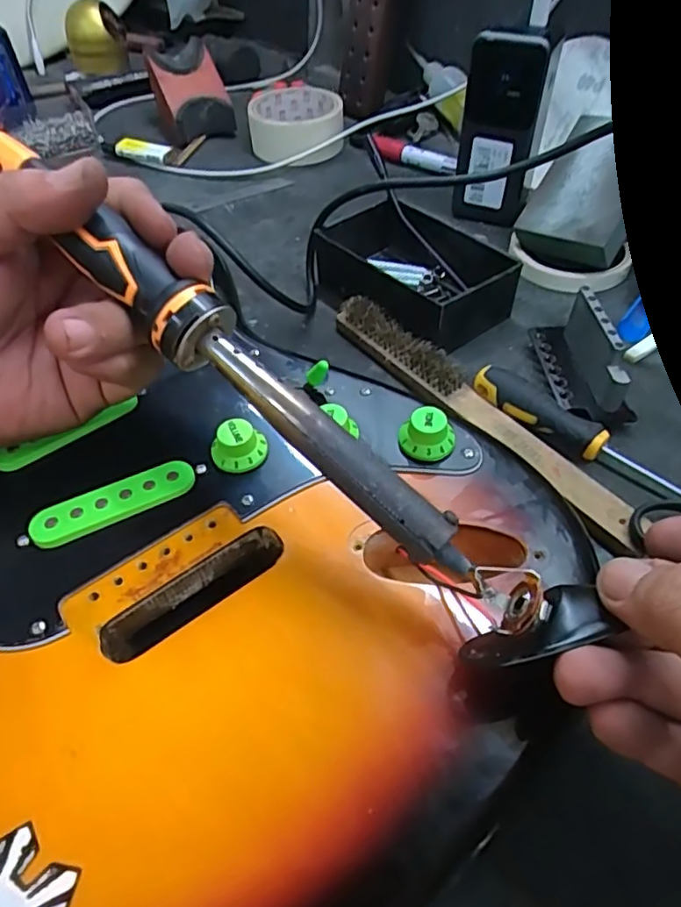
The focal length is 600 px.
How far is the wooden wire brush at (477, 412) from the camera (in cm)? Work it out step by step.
Opposite edges: (342, 303), (628, 531)
Actual size parallel to the image plane ≈ 21.0 cm
Size in the image = √((628 − 342)² + (531 − 303)²) = 366 px
Distance = focal length × actual size / size in the image = 600 × 21.0 / 366 = 34.4 cm
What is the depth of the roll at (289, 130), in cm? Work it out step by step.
Opposite edges: (248, 125), (344, 125)
Actual size parallel to the image plane ≈ 9.4 cm
Size in the image = 344 − 248 = 96 px
Distance = focal length × actual size / size in the image = 600 × 9.4 / 96 = 58.8 cm
